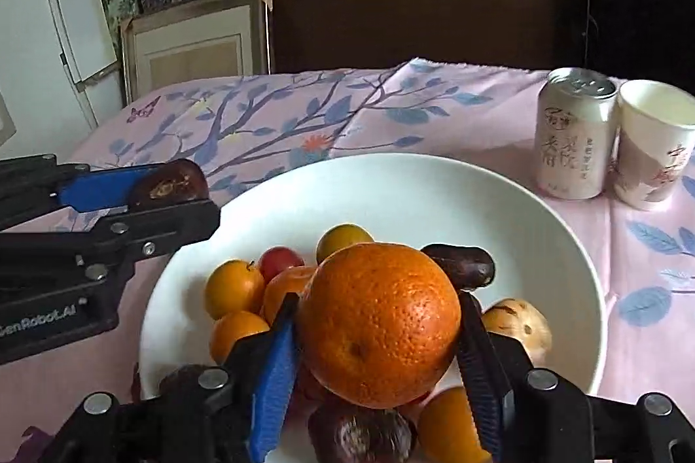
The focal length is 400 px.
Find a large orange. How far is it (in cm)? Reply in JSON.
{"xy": [378, 317], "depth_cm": 9.4}
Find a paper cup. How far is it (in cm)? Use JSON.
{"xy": [662, 120], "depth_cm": 21.5}
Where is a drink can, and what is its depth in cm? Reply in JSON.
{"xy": [578, 99], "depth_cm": 24.7}
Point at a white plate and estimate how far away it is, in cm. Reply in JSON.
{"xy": [415, 199], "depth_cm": 29.0}
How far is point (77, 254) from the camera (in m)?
0.096
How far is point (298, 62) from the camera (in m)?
1.136
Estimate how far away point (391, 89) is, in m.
0.464
